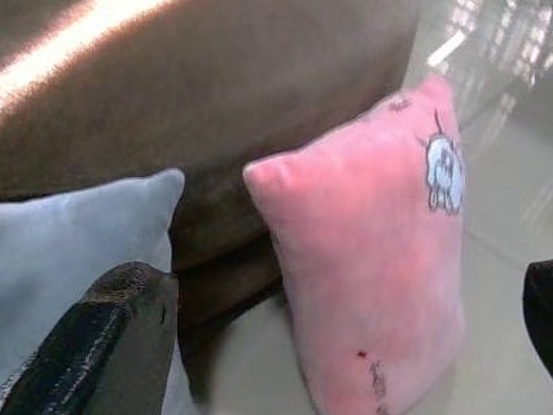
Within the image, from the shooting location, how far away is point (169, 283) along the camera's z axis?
0.100m

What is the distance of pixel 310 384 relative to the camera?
0.598m

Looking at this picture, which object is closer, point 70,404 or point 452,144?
point 70,404

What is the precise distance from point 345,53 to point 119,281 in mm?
468

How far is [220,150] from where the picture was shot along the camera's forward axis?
449 mm

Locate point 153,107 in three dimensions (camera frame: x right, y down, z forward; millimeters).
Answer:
(-96, -77, 425)

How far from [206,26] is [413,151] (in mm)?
213

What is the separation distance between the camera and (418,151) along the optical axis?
48.8cm

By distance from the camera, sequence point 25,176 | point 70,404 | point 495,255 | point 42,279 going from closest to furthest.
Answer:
point 70,404 < point 42,279 < point 25,176 < point 495,255

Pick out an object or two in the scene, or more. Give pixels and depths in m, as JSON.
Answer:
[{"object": "pink pillow", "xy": [377, 273], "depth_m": 0.493}]

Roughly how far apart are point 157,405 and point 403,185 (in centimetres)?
41.2

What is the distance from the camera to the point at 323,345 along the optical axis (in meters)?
0.542

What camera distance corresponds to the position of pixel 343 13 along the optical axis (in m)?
0.536

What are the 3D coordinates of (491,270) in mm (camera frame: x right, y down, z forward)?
(339, 101, 808)

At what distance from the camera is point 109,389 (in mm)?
68

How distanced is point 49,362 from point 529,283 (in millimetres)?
83

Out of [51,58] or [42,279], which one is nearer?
[42,279]

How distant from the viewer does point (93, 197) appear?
37.2 centimetres
